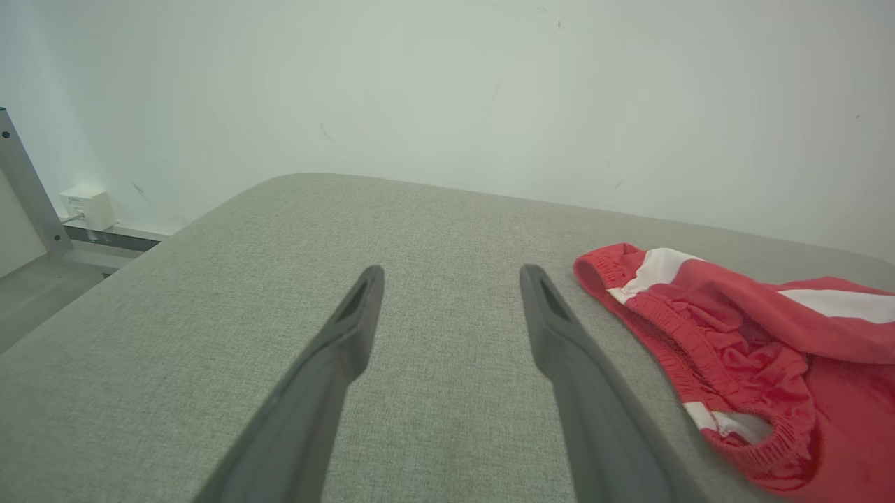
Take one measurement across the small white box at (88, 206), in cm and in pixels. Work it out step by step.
Real size ≈ 11.8 cm
Opposite edges: (79, 185), (99, 230)
Apparent size = √((99 − 79)² + (230 − 185)²) = 49 px
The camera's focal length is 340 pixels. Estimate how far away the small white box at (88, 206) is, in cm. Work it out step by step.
Distance from the camera = focal length × real size ÷ apparent size = 340 × 11.8 ÷ 49 = 81.9 cm
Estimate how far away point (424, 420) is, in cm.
20.3
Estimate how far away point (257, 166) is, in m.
0.70
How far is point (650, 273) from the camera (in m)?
0.28
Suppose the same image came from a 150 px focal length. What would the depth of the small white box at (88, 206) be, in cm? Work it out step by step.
Distance from the camera = focal length × real size ÷ apparent size = 150 × 11.8 ÷ 49 = 36.1 cm
